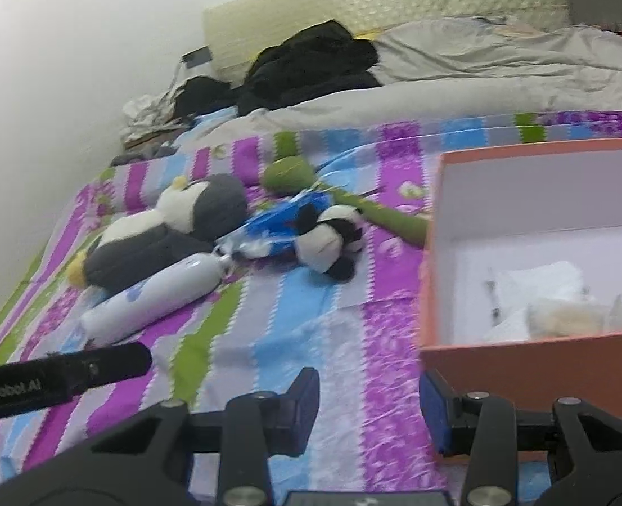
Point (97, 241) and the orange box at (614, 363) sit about 72cm from each other.
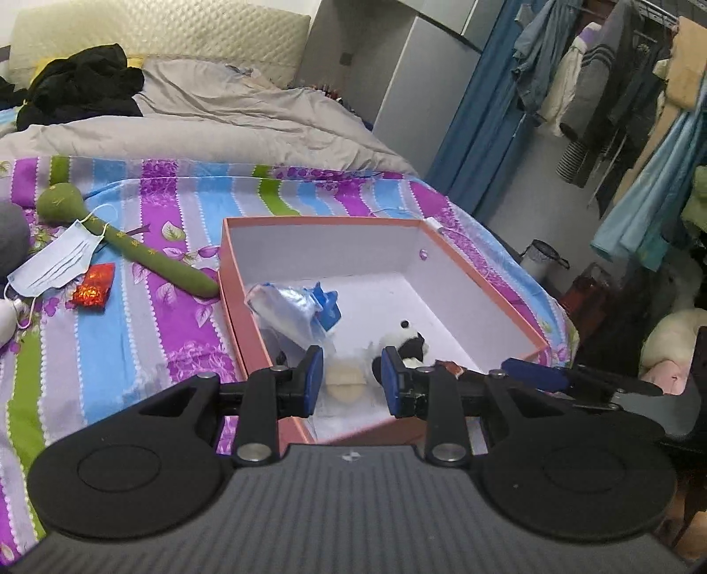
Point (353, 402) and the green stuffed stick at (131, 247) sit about 39cm from each other.
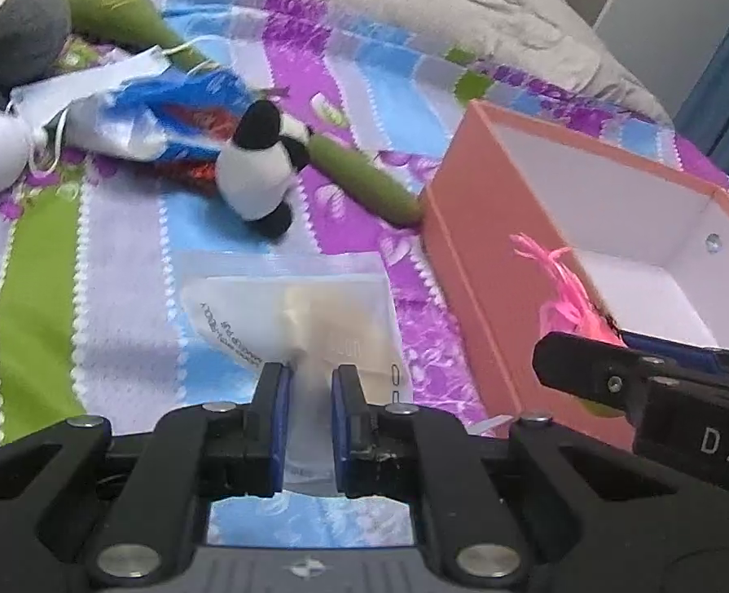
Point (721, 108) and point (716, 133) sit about 11cm from each other.
